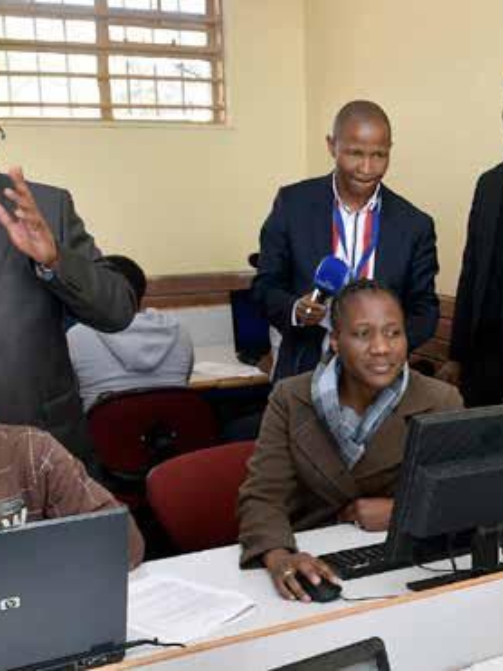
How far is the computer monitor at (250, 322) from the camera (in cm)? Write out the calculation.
Edges: (246, 288), (254, 365)
Actual span: about 39.7 cm
Span in the image = sqrt((254 - 246)^2 + (365 - 288)^2) = 77 px
Focal length: about 810 px
Distance from the camera = focal length * actual span / span in the image = 810 * 39.7 / 77 = 417.6 cm
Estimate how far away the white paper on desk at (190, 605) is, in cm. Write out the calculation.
Edges: (128, 585), (254, 605)
Actual span: about 22.1 cm
Span in the image = sqrt((254 - 128)^2 + (605 - 585)^2) = 128 px
Distance from the camera = focal length * actual span / span in the image = 810 * 22.1 / 128 = 139.9 cm
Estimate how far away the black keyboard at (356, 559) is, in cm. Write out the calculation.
Edges: (319, 556), (403, 567)
Actual span: about 16.3 cm
Span in the image = sqrt((403 - 319)^2 + (567 - 556)^2) = 85 px
Distance from the camera = focal length * actual span / span in the image = 810 * 16.3 / 85 = 155.3 cm
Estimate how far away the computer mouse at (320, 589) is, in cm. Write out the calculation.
Edges: (296, 579), (342, 588)
Actual span: about 8.2 cm
Span in the image = sqrt((342 - 296)^2 + (588 - 579)^2) = 47 px
Distance from the camera = focal length * actual span / span in the image = 810 * 8.2 / 47 = 141.3 cm
